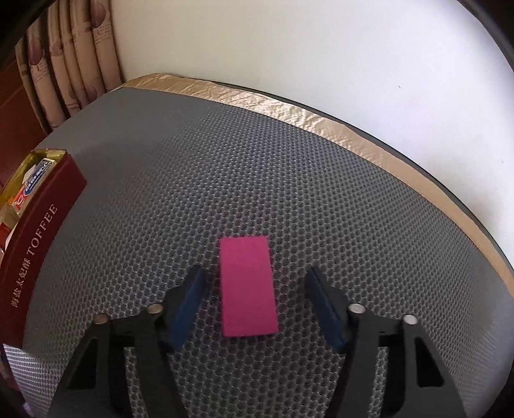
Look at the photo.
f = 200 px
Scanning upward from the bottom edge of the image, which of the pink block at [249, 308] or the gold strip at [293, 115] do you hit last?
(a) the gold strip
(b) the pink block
a
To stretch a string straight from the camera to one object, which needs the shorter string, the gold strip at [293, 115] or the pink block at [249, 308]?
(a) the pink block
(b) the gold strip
a
